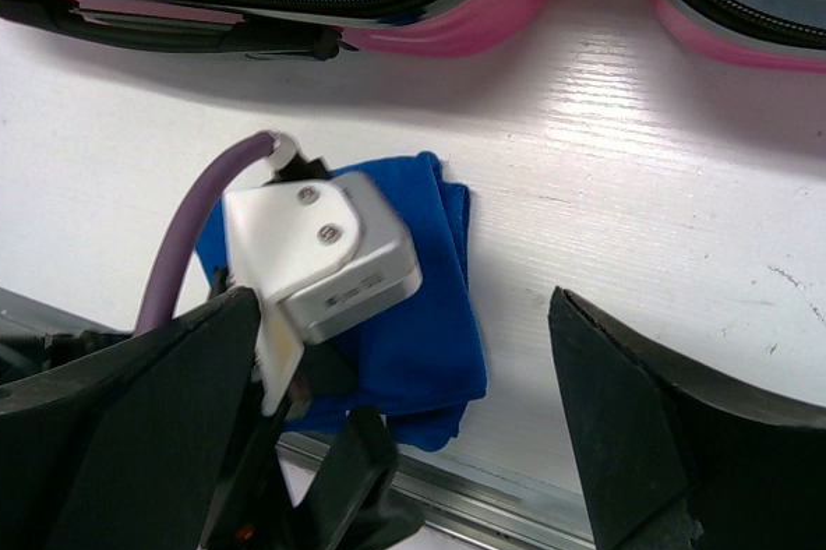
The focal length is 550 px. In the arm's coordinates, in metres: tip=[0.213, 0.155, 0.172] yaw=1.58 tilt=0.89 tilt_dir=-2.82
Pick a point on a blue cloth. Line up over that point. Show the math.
Blue cloth: at (433, 302)
Going straight down, the gripper lands at: (515, 258)
Offset right in the picture ≈ -0.037 m
Offset up in the picture ≈ -0.023 m
Picture right, in the arm's axes = (cos(yaw), sin(yaw)) = (cos(1.58), sin(1.58)) = (-0.009, 1.000)
Picture up, in the arm's axes = (-sin(yaw), cos(yaw)) = (-1.000, -0.009)
Move = offset right · picture right + offset up · picture up = -0.037 · (-0.009, 1.000) + (-0.023) · (-1.000, -0.009) = (0.023, -0.037) m
New position = tip + move = (0.213, 0.155) + (0.023, -0.037) = (0.236, 0.118) m
Length of the move = √(0.023² + (-0.037)²) = 0.044 m
Lined up before moving (within 0.02 m)? 0.044 ≥ 0.02, so no
